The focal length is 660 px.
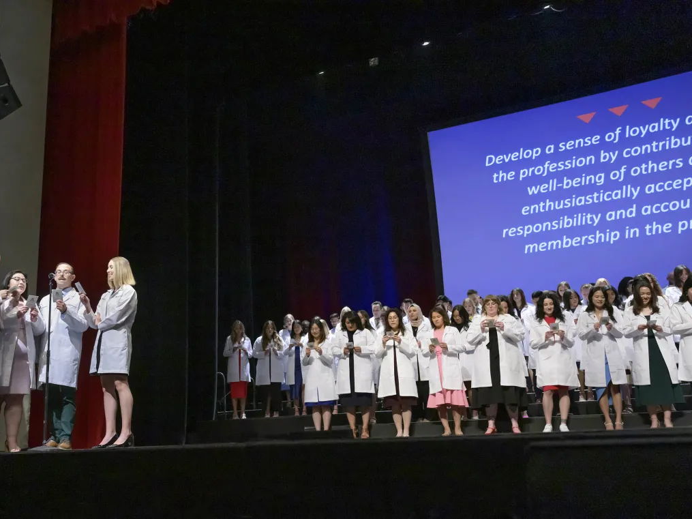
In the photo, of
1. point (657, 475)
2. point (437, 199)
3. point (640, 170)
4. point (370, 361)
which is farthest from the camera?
point (437, 199)

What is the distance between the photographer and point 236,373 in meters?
8.80

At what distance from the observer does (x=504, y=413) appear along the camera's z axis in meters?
6.27

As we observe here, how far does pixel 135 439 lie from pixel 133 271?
180cm

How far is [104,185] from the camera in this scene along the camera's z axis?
7.17 meters

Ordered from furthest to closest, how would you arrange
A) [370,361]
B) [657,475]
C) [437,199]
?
[437,199] → [370,361] → [657,475]

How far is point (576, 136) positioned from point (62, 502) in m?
7.63

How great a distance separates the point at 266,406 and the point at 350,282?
9.50ft

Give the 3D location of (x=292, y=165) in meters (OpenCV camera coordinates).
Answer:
(-0.93, -1.62, 11.31)

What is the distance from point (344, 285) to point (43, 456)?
7.60 m

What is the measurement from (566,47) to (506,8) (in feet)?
7.26

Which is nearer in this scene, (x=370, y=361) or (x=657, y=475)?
(x=657, y=475)

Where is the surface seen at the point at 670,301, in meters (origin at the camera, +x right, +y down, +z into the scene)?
(3.35, 0.44, 6.86)

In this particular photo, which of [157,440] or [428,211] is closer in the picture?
[157,440]

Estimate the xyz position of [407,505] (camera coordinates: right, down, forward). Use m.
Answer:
(0.26, 1.05, 2.82)

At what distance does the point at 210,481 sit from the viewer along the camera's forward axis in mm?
3193

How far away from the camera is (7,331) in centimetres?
496

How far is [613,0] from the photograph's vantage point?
756 cm

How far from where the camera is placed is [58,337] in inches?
202

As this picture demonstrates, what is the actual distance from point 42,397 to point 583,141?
722cm

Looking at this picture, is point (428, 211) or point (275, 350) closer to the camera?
point (275, 350)

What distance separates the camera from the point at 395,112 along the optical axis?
421 inches

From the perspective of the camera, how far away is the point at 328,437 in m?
6.20
